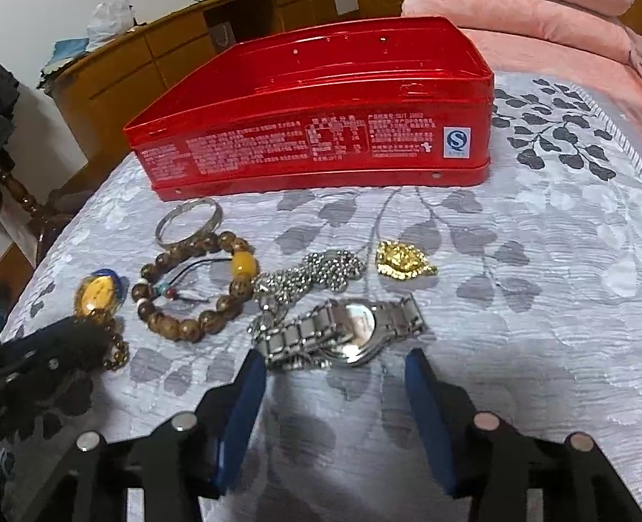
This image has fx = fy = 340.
> Checking: how far is the spot at [130, 77] from my camera right now, in inches?
I'd estimate 46.7 inches.
> please estimate depth for the spot at [532, 354]
Use inches.
4.4 inches or so.
> What's the camera's distance to the spot at [460, 161], in inches?
It's about 6.8 inches away.
> The spot at [176, 438] is it farther from camera than the spot at [170, 17]?
No.
